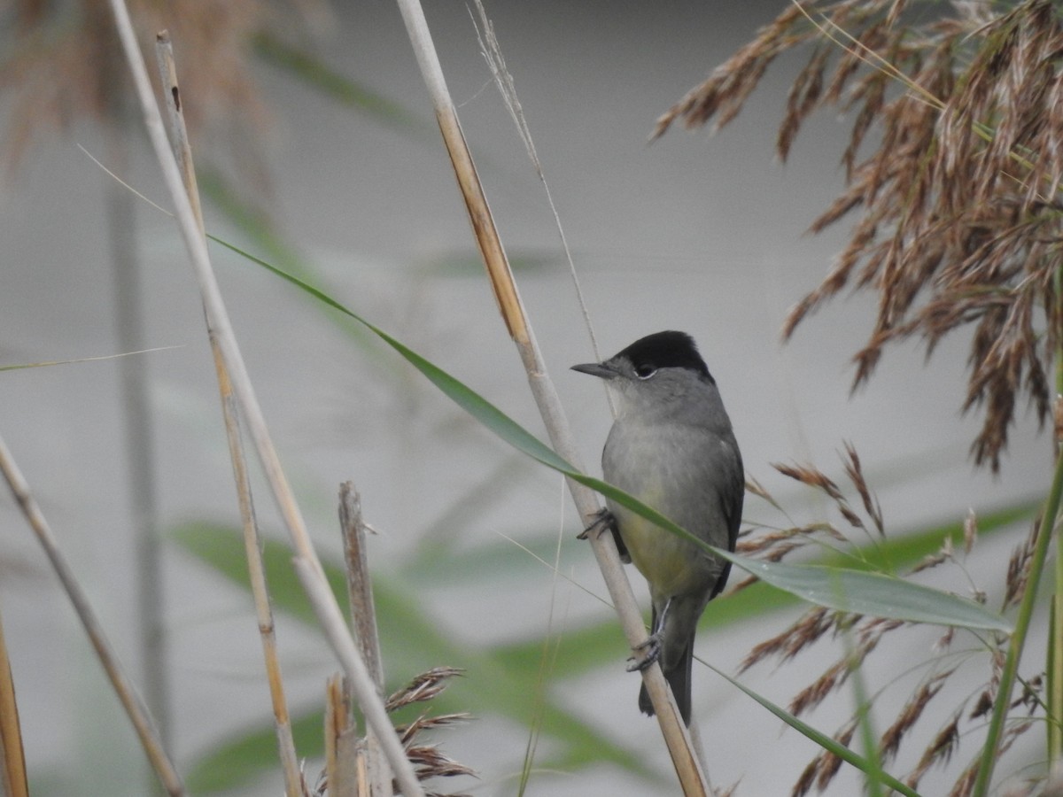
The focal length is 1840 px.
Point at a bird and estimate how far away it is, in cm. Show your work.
Location: (677, 483)
Edge pixels: (661, 334), (686, 723)
Size in the image = √((686 − 661)² + (723 − 334)²) = 390 px
Actual size ≈ 12.0 cm
Distance from the camera = focal length × actual size / size in the image = 1840 × 12.0 / 390 = 56.6 cm
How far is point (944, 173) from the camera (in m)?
0.427
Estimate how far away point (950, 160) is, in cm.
42.2
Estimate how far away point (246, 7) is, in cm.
56.7
